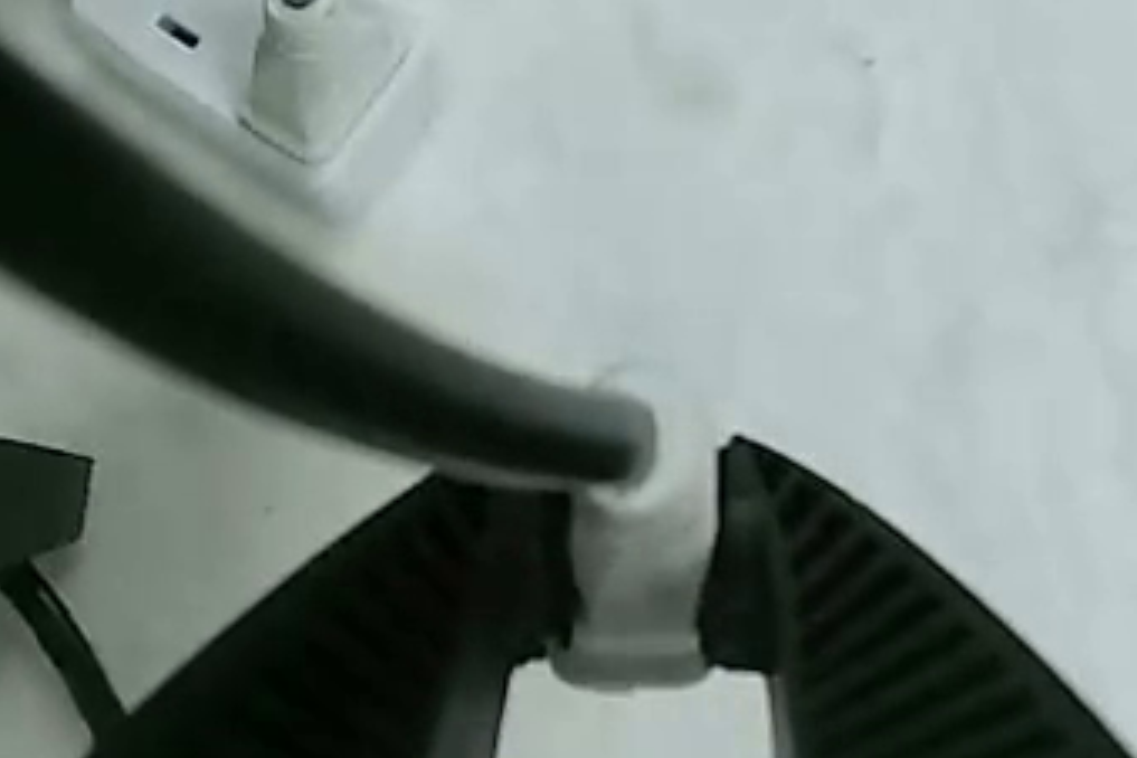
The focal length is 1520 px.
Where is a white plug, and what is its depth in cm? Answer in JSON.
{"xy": [622, 588], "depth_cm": 12.2}
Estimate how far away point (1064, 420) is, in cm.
21.9
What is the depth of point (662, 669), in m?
0.126
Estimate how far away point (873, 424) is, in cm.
22.0
